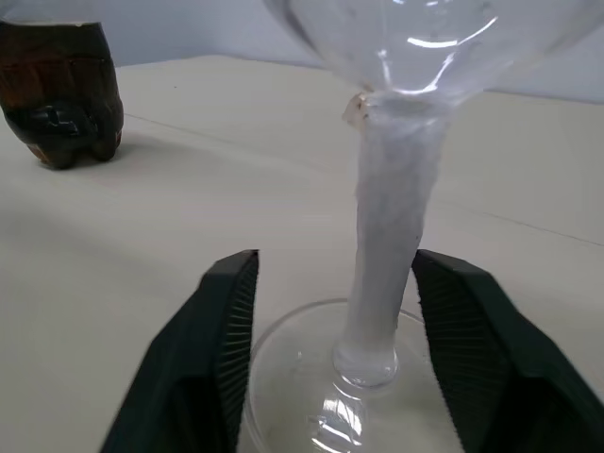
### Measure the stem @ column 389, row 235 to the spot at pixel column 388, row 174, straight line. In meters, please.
0.014 m

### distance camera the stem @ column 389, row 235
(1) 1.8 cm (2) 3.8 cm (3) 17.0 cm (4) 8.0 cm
4

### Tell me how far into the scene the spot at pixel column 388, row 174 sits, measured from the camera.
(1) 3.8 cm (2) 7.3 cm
2

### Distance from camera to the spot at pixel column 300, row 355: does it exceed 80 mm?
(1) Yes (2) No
1

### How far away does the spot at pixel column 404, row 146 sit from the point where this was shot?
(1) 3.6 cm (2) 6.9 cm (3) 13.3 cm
2

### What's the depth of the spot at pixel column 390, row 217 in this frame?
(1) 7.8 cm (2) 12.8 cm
1

